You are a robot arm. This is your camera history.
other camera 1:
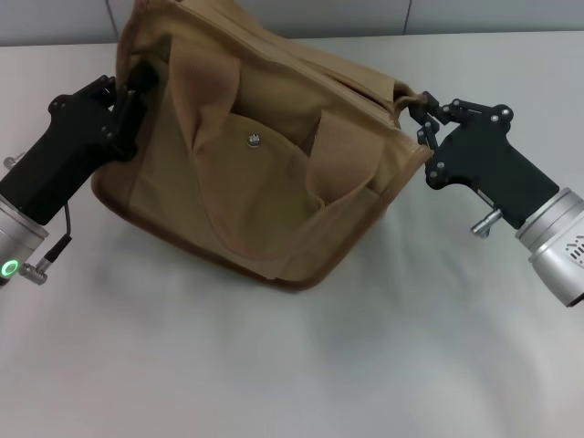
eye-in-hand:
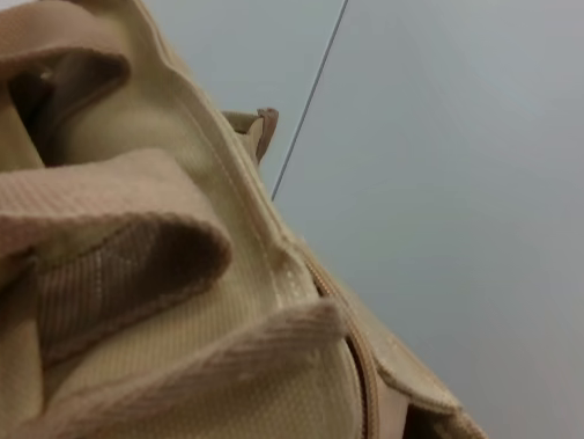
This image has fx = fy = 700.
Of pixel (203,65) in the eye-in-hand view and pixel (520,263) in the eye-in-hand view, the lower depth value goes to pixel (520,263) in the eye-in-hand view.
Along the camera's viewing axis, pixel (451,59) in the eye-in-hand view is fifty-seven centimetres out.
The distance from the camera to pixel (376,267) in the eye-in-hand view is fifty-seven centimetres.
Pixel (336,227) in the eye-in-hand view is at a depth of sixty centimetres.
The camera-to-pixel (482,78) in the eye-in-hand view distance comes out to fifty-six centimetres.
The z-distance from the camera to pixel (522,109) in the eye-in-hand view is fifty-three centimetres.
